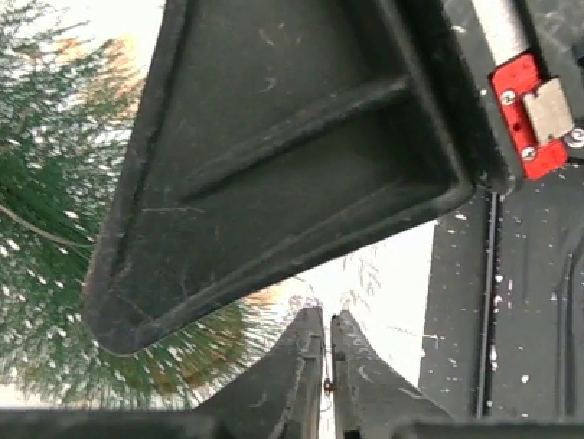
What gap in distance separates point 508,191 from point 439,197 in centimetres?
1.4

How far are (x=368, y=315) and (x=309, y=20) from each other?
261mm

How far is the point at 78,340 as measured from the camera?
1.134 ft

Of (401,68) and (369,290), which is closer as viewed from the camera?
(401,68)

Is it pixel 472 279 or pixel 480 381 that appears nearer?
pixel 480 381

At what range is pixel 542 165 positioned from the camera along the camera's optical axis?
0.309 ft

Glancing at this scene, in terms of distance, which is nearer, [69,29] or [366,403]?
[366,403]

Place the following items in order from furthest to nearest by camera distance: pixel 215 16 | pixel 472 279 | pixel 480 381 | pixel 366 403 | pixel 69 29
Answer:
pixel 69 29
pixel 472 279
pixel 480 381
pixel 215 16
pixel 366 403

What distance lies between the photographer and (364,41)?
0.347ft

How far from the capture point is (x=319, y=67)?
10.8 centimetres

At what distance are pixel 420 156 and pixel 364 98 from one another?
0.055 feet

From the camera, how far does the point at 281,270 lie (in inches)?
4.46

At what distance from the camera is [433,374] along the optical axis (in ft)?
1.08

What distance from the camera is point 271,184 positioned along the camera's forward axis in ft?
0.37

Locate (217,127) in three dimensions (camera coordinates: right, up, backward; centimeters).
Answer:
(-1.4, 1.7, -10.8)

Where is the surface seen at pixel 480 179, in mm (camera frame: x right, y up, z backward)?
(36, 8, -105)

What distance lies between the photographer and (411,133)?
4.30 inches

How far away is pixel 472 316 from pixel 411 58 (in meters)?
0.28

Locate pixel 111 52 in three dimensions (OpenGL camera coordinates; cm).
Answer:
(-13.2, 12.2, -43.0)

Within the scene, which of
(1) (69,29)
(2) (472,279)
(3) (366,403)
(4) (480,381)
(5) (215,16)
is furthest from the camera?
(1) (69,29)

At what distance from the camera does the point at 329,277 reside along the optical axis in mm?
355

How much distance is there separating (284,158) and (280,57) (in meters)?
0.02
